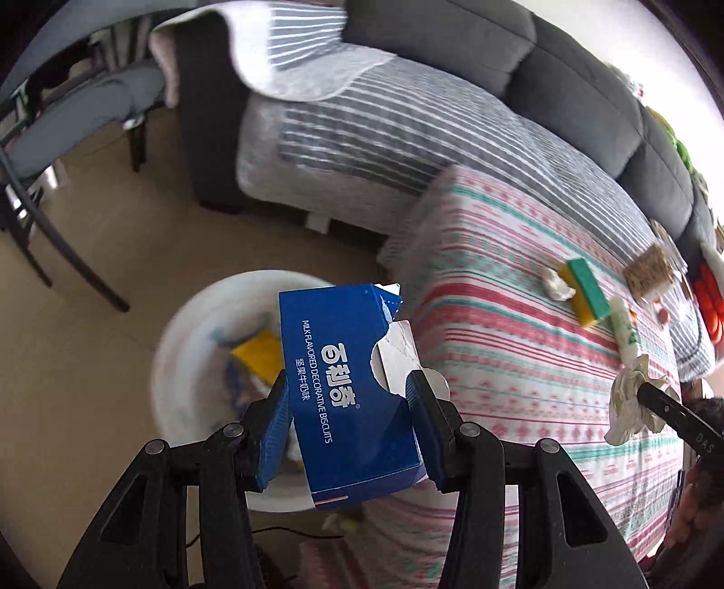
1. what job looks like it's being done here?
clearing rubbish off a table
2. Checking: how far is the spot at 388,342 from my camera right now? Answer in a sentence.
The distance between the lens and the spot at 388,342 is 126 mm.
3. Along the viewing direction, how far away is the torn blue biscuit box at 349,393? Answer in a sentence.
The distance from the camera to the torn blue biscuit box at 349,393 comes out to 111 mm.
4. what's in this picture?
a gripper is holding up a torn blue packet in a living room, with a round white bin below, a table with a striped cloth and a grey sofa behind.
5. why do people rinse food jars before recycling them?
leftover food can smell, attract pests and spoil other recycling.
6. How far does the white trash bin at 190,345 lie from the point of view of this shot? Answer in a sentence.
The white trash bin at 190,345 has a depth from the camera of 209 mm.
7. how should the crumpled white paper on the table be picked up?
pinch it lightly from above
